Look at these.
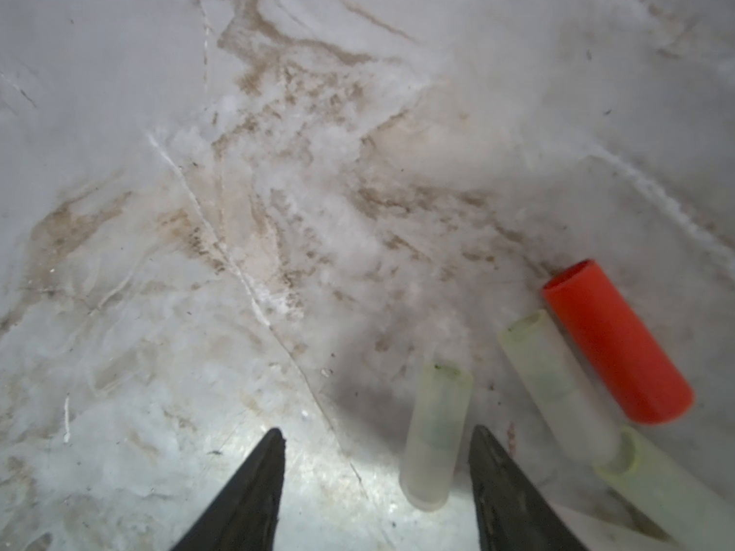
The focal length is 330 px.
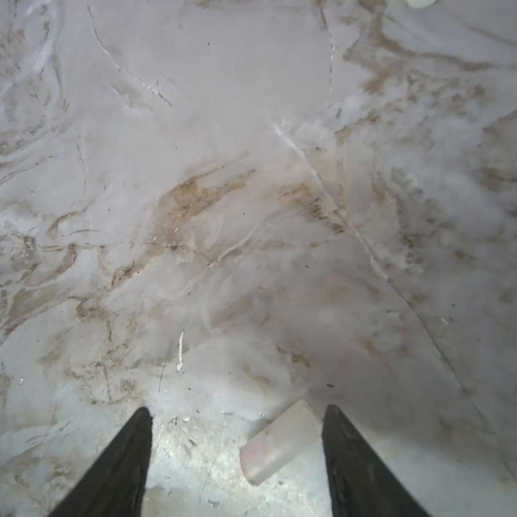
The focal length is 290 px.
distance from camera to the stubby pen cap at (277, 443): 12.9 cm
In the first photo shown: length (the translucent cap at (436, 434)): 4.5 cm
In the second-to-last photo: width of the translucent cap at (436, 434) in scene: 1.7 cm
